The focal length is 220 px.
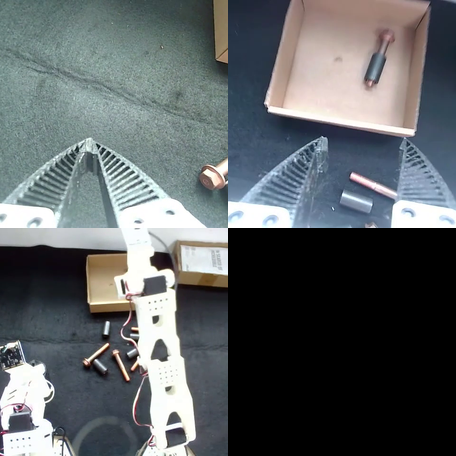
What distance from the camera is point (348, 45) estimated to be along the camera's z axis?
11.33 inches

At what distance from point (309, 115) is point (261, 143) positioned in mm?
77

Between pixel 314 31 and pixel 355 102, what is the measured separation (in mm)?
111

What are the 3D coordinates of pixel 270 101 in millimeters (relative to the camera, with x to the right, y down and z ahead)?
(-78, -13, 233)

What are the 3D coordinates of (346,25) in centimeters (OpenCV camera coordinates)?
(0.5, -11.9, 29.0)

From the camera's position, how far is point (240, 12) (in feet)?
0.954

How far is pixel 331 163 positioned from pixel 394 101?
0.110m

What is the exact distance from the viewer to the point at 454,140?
0.270 m

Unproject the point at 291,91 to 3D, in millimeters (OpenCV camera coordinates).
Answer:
(-65, -30, 274)

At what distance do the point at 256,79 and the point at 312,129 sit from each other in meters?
0.098

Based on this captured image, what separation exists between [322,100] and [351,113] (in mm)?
41

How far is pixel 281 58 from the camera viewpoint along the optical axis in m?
0.245

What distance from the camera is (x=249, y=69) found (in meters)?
0.279

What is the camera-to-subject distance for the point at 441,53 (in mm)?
288

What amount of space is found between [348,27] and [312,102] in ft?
0.376

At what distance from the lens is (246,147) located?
0.261 m

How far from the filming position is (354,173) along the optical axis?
259 mm

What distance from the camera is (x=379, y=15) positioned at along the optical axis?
281mm
